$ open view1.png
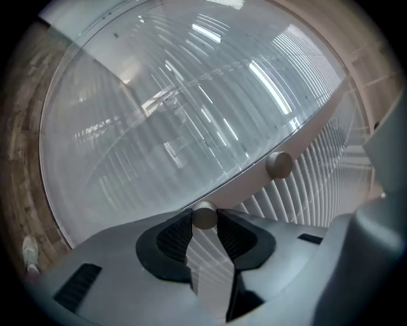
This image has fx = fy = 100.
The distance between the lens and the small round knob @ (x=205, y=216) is 9.5 centimetres.
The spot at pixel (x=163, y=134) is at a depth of 12.8 centimetres.
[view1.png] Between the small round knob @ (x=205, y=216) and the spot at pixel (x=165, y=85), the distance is 19.2 centimetres.
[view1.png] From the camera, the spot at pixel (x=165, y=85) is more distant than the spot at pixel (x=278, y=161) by 2.8 centimetres.
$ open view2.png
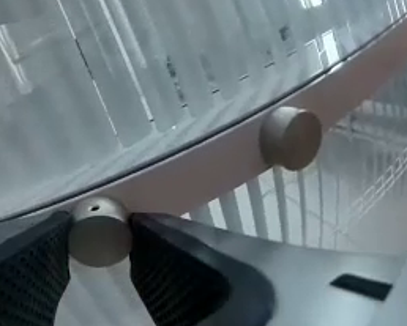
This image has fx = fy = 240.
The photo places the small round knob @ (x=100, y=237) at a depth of 9.7 centimetres.
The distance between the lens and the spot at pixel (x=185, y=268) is 7.9 centimetres.
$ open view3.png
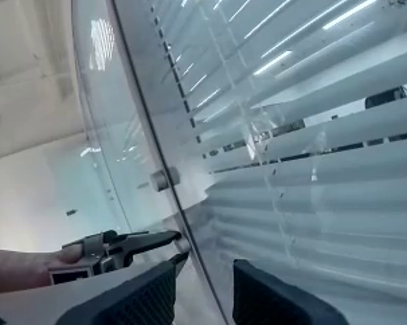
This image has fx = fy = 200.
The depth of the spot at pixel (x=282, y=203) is 17.2 centimetres.
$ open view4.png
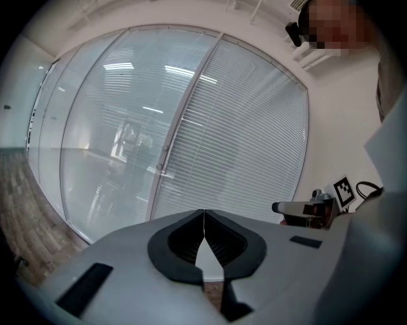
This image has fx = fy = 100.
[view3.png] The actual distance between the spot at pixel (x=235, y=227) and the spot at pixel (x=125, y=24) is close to 36.5 centimetres.
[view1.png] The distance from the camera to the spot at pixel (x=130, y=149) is 12.6 centimetres.
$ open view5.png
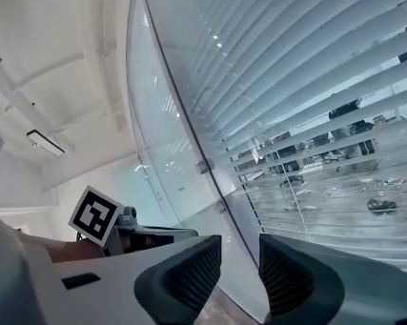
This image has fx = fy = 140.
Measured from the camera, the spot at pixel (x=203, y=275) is 8.5 centimetres away.
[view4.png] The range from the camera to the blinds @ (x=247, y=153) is 60.3 centimetres.
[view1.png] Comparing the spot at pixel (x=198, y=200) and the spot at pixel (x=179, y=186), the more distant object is the spot at pixel (x=179, y=186).
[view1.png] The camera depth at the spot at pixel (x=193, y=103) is 12.7 centimetres.
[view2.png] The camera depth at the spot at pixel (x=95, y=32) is 9.2 centimetres.
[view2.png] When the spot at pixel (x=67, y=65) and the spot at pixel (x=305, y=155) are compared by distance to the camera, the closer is the spot at pixel (x=67, y=65).
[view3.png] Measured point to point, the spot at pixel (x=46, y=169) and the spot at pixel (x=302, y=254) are 452.9 centimetres apart.
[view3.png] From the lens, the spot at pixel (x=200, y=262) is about 31.0 centimetres away.
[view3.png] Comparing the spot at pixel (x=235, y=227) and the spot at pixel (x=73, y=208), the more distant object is the spot at pixel (x=73, y=208).
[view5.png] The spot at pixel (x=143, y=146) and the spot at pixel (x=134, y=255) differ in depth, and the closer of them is the spot at pixel (x=134, y=255).
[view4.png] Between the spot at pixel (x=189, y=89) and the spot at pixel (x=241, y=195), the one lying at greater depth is the spot at pixel (x=241, y=195).
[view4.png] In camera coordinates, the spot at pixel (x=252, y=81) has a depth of 56.8 centimetres.
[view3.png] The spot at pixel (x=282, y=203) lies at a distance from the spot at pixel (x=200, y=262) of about 20.2 centimetres.
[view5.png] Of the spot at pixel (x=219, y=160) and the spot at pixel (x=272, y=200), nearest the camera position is the spot at pixel (x=272, y=200).
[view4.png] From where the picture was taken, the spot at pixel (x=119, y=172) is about 49.0 centimetres away.
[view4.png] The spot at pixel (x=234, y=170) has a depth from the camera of 60.0 centimetres.
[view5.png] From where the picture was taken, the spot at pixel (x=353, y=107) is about 8.6 centimetres away.
